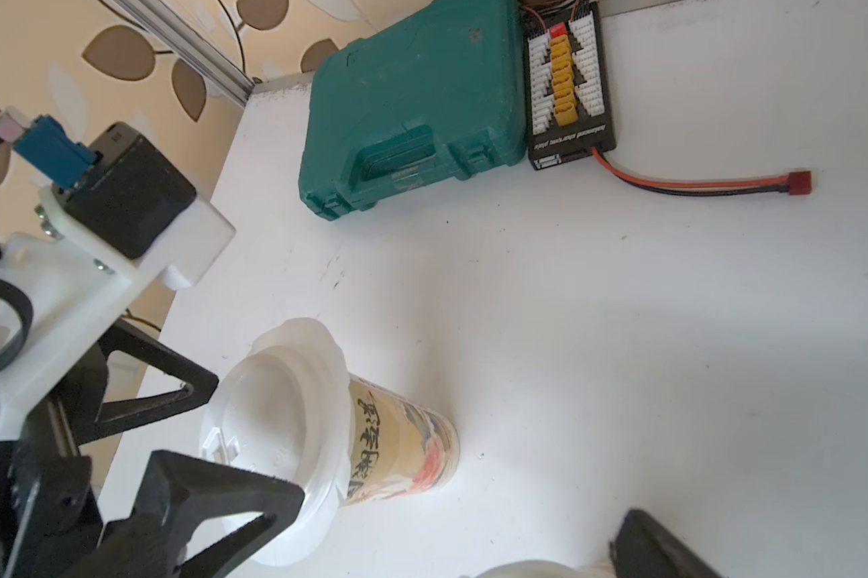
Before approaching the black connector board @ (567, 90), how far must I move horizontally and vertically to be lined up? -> 155 mm to the right / 53 mm up.
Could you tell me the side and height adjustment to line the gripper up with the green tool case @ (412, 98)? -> 26 mm to the right / 41 mm up.
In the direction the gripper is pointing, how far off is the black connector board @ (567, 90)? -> Approximately 355 mm.
